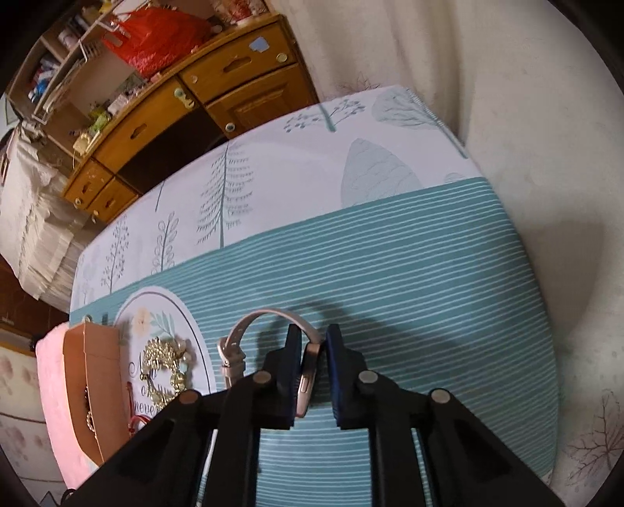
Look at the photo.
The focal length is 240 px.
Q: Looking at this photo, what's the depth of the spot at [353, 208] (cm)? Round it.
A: 16 cm
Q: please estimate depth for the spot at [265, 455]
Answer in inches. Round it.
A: 5 in
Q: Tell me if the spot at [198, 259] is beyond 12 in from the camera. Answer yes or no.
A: No
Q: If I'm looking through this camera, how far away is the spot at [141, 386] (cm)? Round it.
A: 17 cm
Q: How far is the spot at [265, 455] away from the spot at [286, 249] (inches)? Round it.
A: 6 in
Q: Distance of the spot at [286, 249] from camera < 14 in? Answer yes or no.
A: Yes
